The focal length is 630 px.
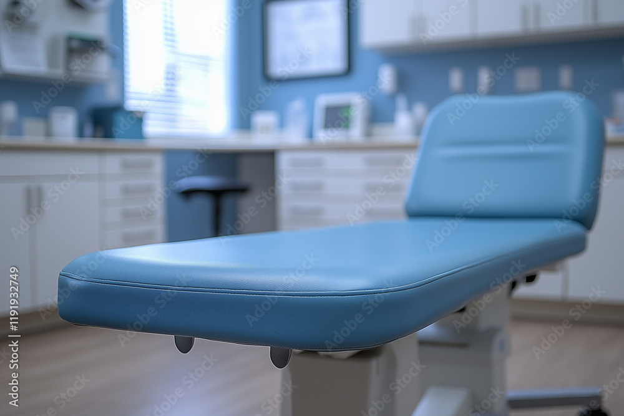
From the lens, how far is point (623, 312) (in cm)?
306

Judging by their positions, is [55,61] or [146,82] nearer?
[55,61]

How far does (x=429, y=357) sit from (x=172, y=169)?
297 cm

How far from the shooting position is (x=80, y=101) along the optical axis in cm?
355

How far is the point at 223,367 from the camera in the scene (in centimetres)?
229

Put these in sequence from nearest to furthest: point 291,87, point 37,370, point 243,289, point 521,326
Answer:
point 243,289 → point 37,370 → point 521,326 → point 291,87

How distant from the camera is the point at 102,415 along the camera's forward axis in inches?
71.5

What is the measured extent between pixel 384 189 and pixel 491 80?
1072mm

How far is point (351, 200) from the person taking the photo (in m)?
3.55

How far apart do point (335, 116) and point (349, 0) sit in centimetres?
80

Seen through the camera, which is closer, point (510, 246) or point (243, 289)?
point (243, 289)

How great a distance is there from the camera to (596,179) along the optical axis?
1.56 metres

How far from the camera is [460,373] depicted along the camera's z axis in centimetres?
146

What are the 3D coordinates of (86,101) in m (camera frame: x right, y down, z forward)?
(-1.28, -0.60, 3.59)

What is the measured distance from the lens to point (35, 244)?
2.73 m

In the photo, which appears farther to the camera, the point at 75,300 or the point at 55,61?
the point at 55,61

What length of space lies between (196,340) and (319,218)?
1.22 metres

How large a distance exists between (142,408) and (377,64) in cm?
301

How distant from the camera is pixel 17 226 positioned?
2660 mm

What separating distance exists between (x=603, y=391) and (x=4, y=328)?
7.55 ft

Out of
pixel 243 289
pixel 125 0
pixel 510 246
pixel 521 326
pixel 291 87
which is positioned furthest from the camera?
pixel 291 87

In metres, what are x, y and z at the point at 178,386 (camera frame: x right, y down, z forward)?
(-0.44, 0.58, 2.07)

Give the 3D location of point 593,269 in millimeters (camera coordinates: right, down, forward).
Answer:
(1338, 293, 3014)
